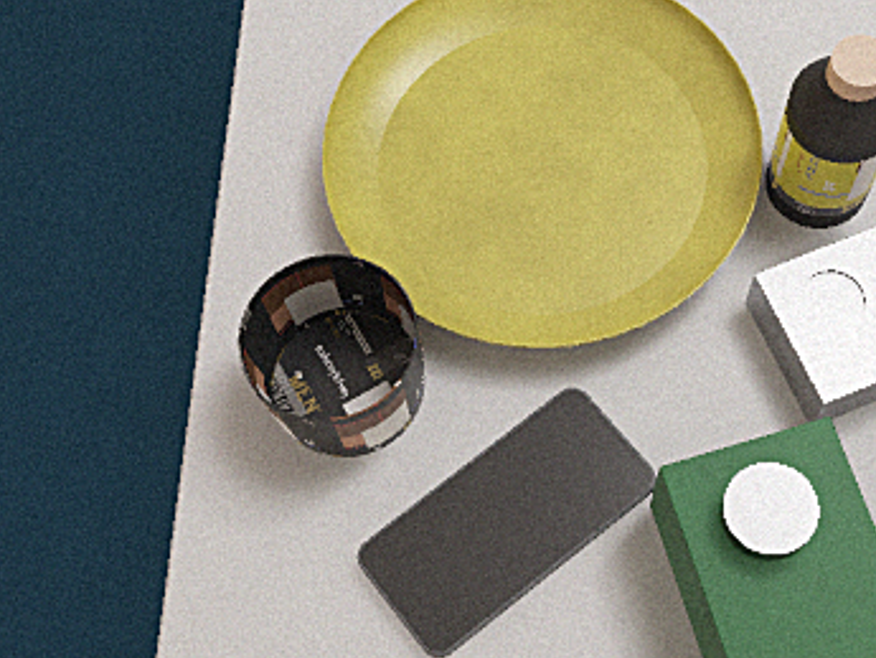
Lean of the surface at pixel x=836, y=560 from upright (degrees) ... 90
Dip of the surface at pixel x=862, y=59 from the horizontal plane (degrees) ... 0
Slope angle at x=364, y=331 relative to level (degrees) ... 1
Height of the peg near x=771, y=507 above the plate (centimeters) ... 1.4
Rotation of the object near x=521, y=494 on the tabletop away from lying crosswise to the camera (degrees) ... 37
